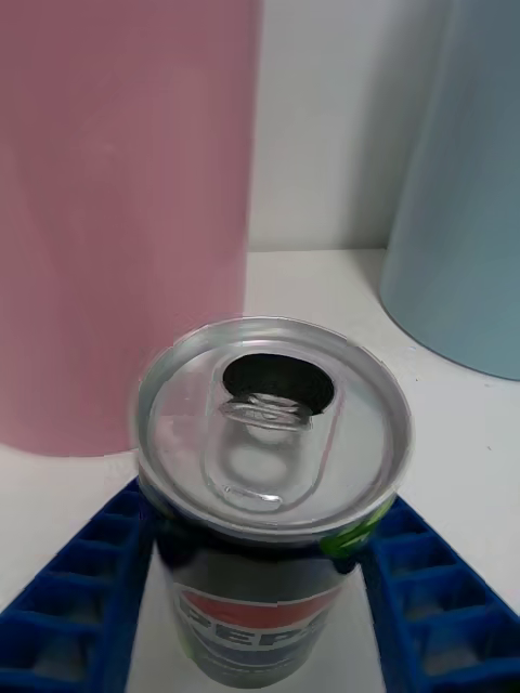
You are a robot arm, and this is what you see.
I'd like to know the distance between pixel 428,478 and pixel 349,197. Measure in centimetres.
21.4 centimetres
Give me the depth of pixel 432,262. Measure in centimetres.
23.1 centimetres
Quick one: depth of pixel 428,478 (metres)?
0.192 metres
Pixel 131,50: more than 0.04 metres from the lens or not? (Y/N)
Y
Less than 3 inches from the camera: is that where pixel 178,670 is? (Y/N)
N
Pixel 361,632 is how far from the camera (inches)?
5.6 inches
